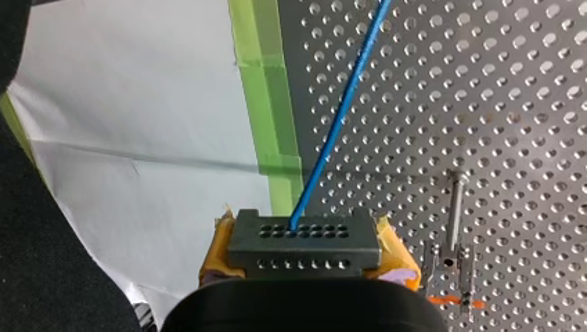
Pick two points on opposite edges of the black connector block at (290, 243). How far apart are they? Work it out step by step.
Actual size ≈ 4.1 cm
Opposite edges: (228, 245), (378, 242)
Size in the image = sqrt((378 - 228)^2 + (245 - 242)^2) = 150 px
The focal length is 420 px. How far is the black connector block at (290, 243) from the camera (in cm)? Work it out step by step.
Distance = focal length * actual size / size in the image = 420 * 4.1 / 150 = 11.5 cm
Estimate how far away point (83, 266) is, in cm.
66.6
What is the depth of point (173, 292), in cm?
64.4
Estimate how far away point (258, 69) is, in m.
0.406
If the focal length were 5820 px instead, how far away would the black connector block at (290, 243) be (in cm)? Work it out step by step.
Distance = focal length * actual size / size in the image = 5820 * 4.1 / 150 = 159.1 cm
